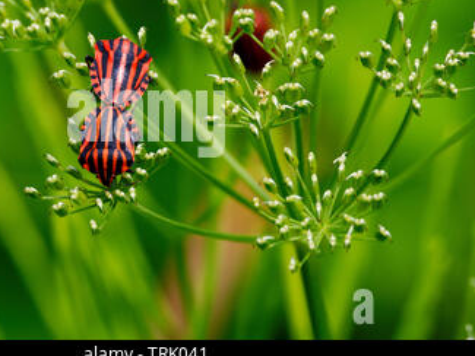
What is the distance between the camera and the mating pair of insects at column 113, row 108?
14.2 centimeters

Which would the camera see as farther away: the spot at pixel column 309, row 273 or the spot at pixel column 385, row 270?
The spot at pixel column 385, row 270

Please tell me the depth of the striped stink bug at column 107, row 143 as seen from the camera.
14.0 centimeters

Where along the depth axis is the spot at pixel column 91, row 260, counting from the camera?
17.8 centimeters

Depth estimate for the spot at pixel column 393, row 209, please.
22.3 centimeters

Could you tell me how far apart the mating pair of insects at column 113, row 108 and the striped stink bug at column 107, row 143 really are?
0.5 centimeters

